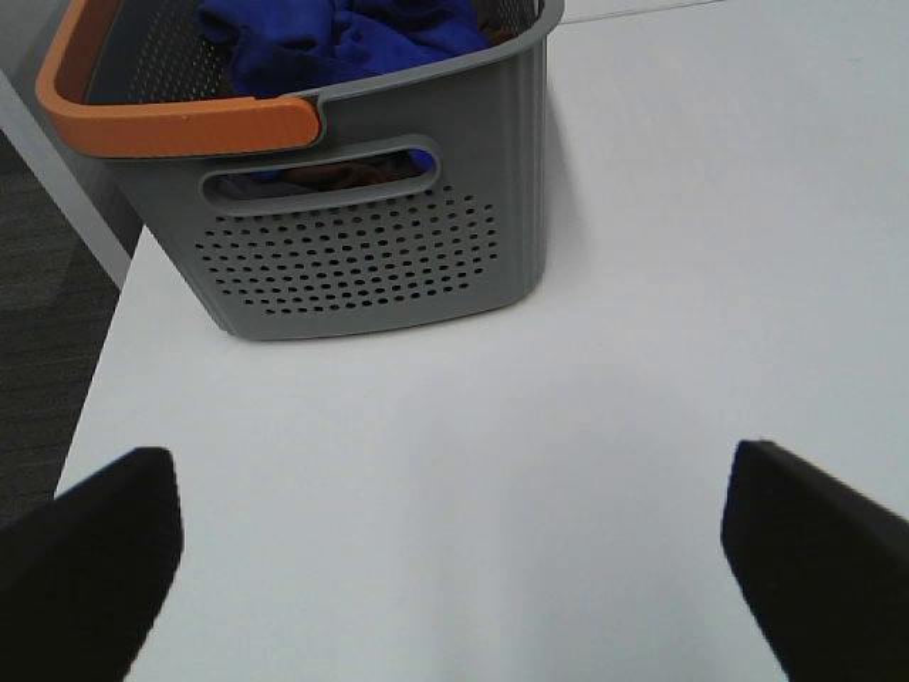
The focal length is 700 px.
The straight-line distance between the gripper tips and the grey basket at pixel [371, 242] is 285 mm.
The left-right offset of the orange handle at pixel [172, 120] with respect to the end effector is 122 mm left.
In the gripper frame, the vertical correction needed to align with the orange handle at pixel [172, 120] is 40 mm up.
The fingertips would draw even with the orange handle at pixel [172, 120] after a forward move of 226 mm.
